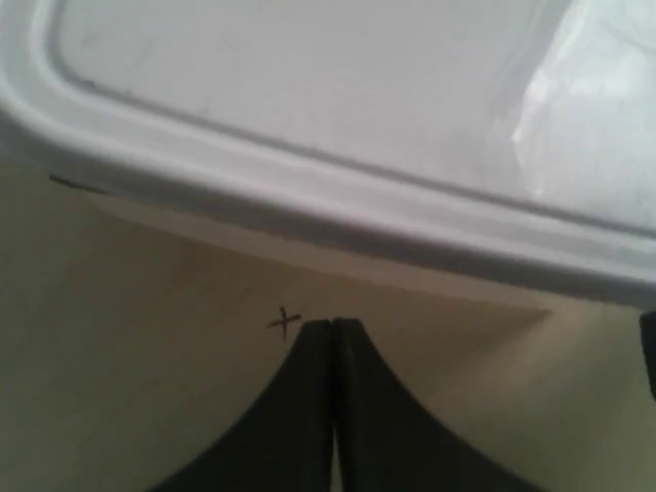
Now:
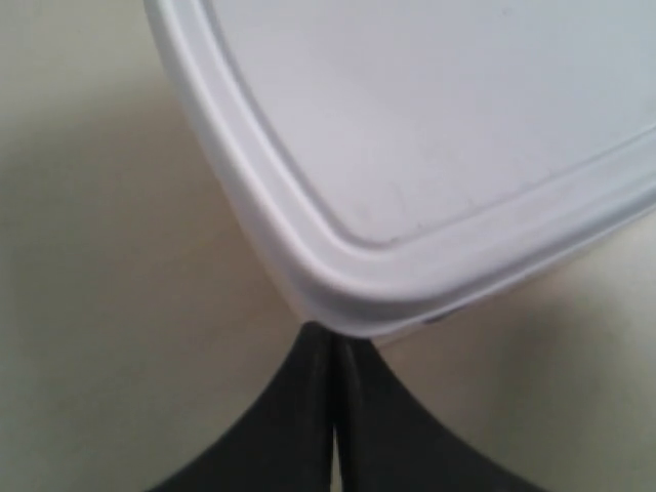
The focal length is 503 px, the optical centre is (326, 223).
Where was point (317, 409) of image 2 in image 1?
on the gripper
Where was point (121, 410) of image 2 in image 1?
out of view
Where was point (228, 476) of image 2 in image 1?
on the gripper
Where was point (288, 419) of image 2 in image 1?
on the gripper
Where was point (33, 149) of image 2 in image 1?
out of view
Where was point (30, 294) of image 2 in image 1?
out of view
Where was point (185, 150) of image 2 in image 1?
out of view
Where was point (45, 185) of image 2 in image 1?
out of view
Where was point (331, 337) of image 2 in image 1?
on the gripper
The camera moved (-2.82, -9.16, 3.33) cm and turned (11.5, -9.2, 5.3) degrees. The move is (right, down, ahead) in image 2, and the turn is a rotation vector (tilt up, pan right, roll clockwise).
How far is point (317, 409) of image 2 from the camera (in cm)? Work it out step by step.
Same point in image 1: it moves with the camera, so can't triangulate
Depth ≈ 7.9 cm
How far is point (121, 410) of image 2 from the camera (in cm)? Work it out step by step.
Same point in image 1: out of view, so can't triangulate
Depth ≈ 15.1 cm
